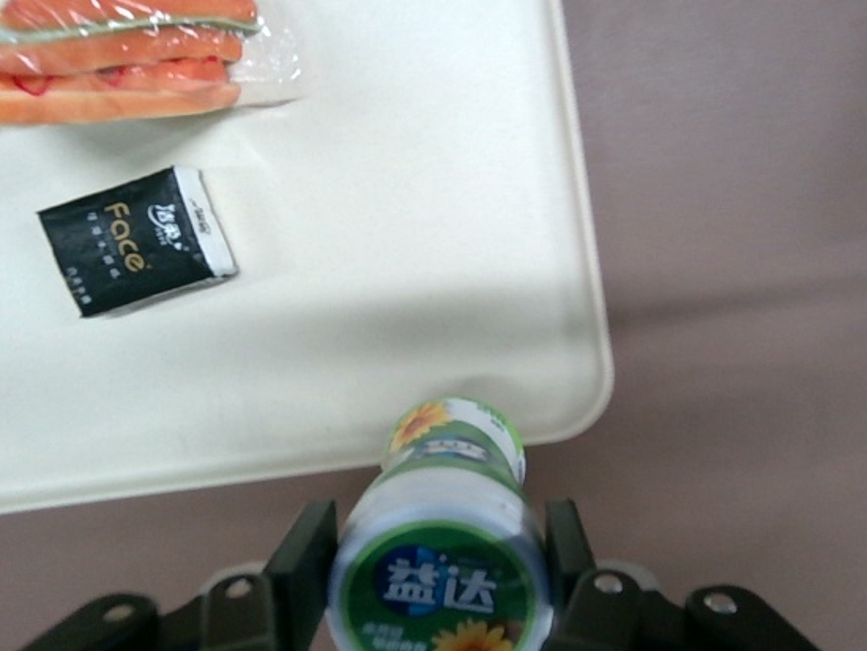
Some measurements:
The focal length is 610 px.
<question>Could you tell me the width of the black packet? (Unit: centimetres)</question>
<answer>5</answer>
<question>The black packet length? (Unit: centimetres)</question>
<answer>7</answer>
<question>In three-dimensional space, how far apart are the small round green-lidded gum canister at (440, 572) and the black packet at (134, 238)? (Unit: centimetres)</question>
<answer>23</answer>
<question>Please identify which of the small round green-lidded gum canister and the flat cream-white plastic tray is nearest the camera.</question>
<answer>small round green-lidded gum canister</answer>
